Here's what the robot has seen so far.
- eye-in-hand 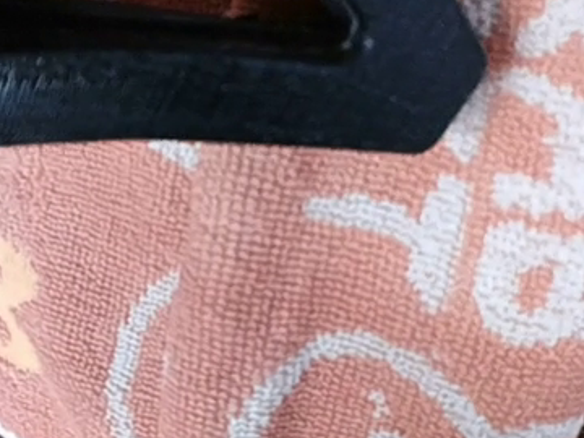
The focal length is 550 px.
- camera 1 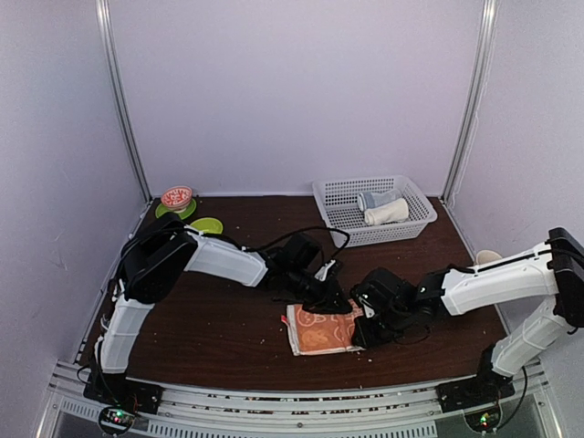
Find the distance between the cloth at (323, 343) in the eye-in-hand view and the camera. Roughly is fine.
Approximately 76 mm.

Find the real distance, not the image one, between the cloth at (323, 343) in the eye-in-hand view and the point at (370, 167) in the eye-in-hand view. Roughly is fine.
Approximately 25 mm.

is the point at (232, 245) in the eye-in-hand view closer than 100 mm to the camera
Yes.

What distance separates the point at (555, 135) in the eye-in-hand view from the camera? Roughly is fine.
Approximately 62 mm.

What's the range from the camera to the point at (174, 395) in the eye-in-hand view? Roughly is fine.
Approximately 81 mm.

